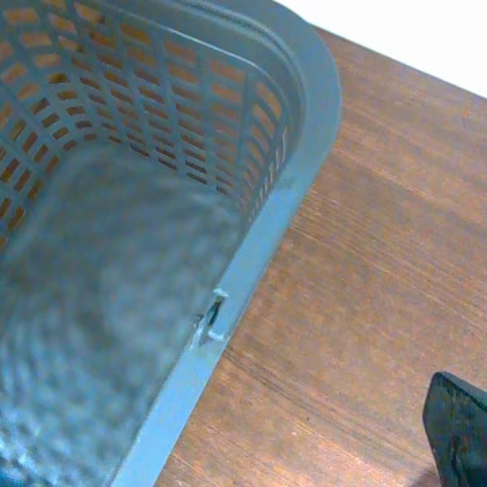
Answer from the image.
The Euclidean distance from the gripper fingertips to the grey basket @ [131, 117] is 367mm.
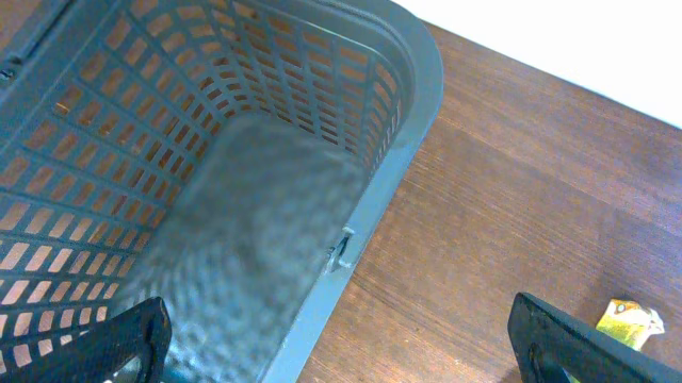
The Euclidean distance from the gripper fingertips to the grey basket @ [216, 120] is 442mm.
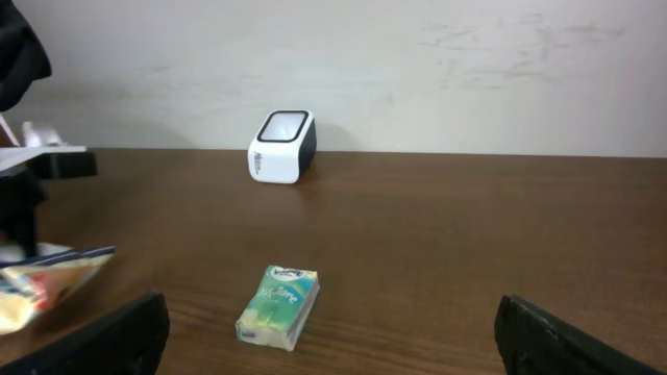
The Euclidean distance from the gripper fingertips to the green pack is 203mm.
